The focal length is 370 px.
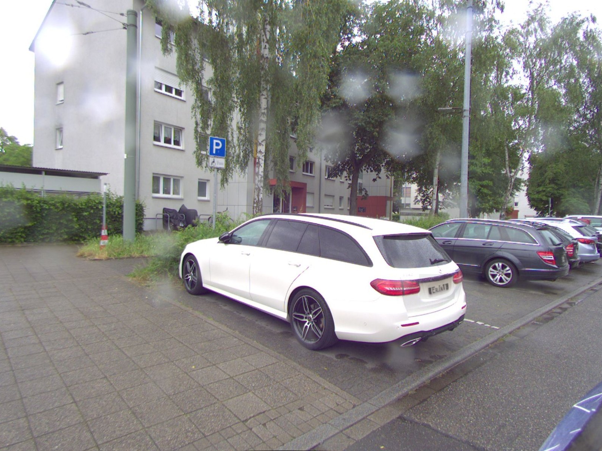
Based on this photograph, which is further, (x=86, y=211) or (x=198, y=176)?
(x=198, y=176)

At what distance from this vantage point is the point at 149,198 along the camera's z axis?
18.9 metres

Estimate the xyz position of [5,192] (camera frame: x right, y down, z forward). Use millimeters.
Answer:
(-8952, -944, 10914)

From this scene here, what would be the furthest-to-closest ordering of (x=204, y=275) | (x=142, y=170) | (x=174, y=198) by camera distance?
(x=174, y=198) > (x=142, y=170) > (x=204, y=275)

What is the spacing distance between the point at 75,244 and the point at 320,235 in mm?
10345

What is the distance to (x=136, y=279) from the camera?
7.09 meters

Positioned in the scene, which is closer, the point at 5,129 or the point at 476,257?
the point at 476,257

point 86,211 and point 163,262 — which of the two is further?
point 86,211

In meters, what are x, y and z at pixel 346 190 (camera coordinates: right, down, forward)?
(4.63, -3.43, 38.44)

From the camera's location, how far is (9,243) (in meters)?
10.9

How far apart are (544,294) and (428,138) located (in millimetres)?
17768

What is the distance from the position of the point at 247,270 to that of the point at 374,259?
1.99 meters

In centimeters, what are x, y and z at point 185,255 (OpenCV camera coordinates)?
(-207, 52, 661)

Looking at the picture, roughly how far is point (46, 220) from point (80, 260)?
4145mm

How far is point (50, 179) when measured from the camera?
12.5 meters

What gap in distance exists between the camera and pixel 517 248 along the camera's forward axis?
8398 millimetres

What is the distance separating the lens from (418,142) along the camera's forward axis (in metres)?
23.6

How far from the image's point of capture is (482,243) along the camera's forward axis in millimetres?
8829

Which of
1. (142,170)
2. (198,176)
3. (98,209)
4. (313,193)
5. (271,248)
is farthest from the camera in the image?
(313,193)

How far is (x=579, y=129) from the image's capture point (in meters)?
29.2

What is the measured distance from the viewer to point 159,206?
19.3 meters

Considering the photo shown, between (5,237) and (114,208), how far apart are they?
3209 millimetres

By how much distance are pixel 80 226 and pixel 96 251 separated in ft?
12.8
